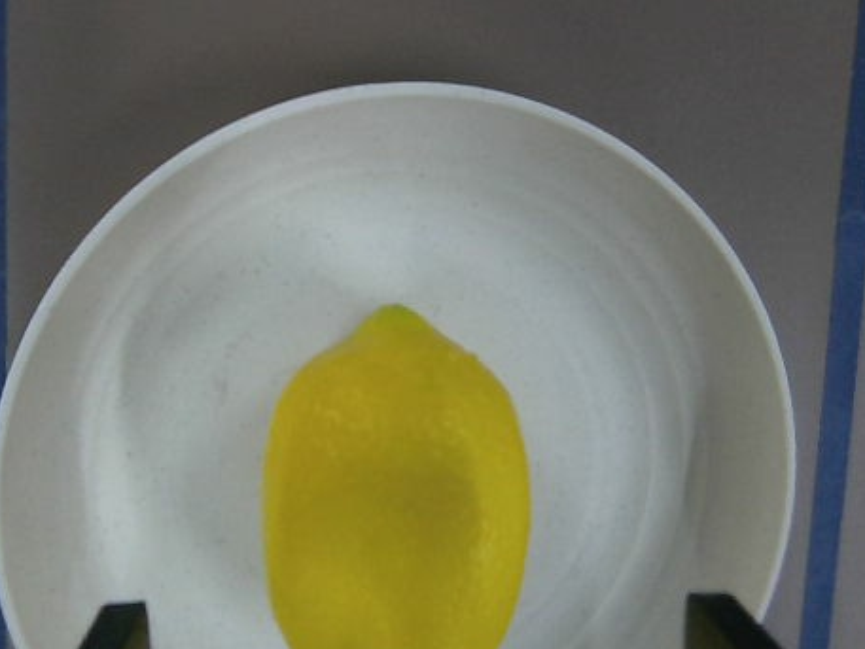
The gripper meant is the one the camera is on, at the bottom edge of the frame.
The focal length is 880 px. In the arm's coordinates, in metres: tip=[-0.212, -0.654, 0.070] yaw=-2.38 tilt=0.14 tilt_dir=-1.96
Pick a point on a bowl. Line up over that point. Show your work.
Bowl: at (479, 207)
Spot straight below the gripper: (393, 581)
Error right in the picture ≈ 0.033 m
Error up in the picture ≈ 0.079 m
Picture right, in the arm's axes = (cos(yaw), sin(yaw)) = (cos(-2.38), sin(-2.38)) = (-0.724, -0.690)
Picture up, in the arm's axes = (-sin(yaw), cos(yaw)) = (0.690, -0.724)
Move = error right * picture right + error up * picture up = 0.033 * (-0.724, -0.690) + 0.079 * (0.690, -0.724) = (0.031, -0.080) m
Goal = tip + move = (-0.212, -0.654) + (0.031, -0.080) = (-0.181, -0.734) m
Distance to move = sqrt(0.031^2 + (-0.080)^2) = 0.086 m
Lined up before moving (within 0.02 m)? 0.086 >= 0.02, so no
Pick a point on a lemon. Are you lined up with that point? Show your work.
Lemon: at (394, 472)
Spot straight below the gripper: (393, 581)
Error right in the picture ≈ 0.001 m
Error up in the picture ≈ 0.023 m
Picture right, in the arm's axes = (cos(yaw), sin(yaw)) = (cos(-2.38), sin(-2.38)) = (-0.724, -0.690)
Picture up, in the arm's axes = (-sin(yaw), cos(yaw)) = (0.690, -0.724)
Move = error right * picture right + error up * picture up = 0.001 * (-0.724, -0.690) + 0.023 * (0.690, -0.724) = (0.015, -0.017) m
Goal = tip + move = (-0.212, -0.654) + (0.015, -0.017) = (-0.197, -0.671) m
Distance to move = sqrt(0.015^2 + (-0.017)^2) = 0.023 m
Lined up (within 0.02 m)? 0.023 >= 0.02, so no
